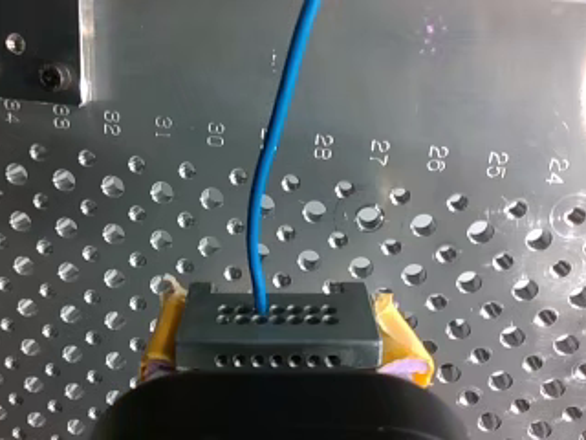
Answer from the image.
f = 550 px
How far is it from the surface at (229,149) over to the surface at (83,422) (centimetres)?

approximately 15.0 centimetres

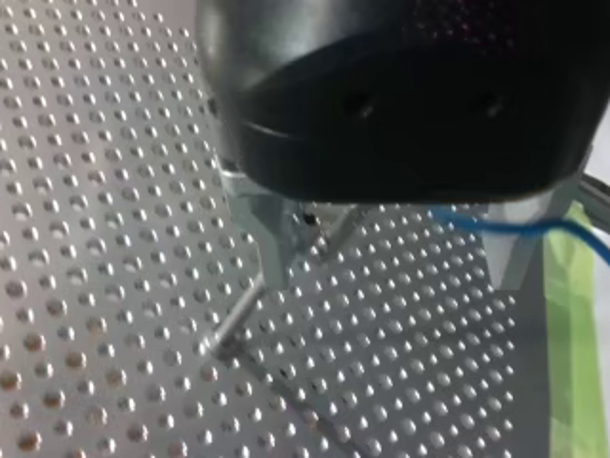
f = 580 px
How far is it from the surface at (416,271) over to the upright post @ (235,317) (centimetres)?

approximately 16.2 centimetres

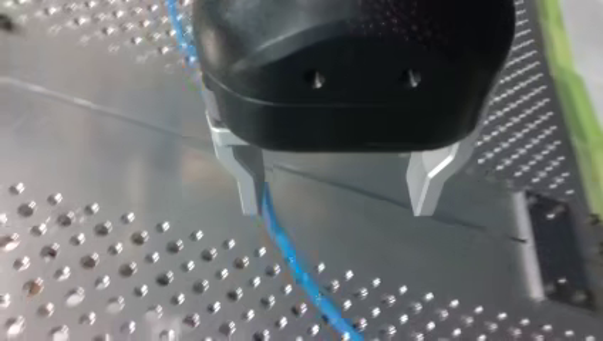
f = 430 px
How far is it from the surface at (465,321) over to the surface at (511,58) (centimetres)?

approximately 33.0 centimetres

